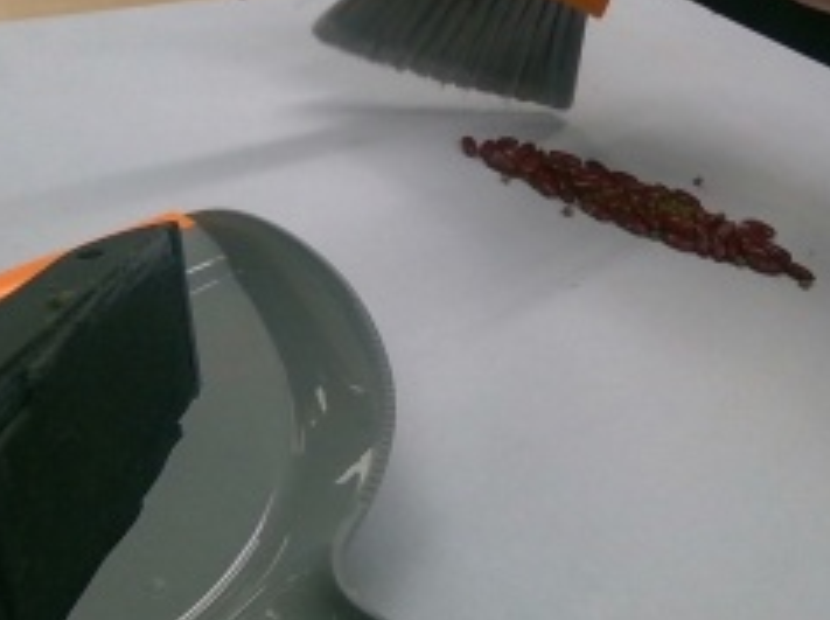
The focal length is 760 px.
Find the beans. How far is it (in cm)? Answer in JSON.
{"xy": [639, 201], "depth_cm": 36.6}
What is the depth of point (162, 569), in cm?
17.3
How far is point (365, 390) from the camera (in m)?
0.20
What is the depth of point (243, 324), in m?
0.24
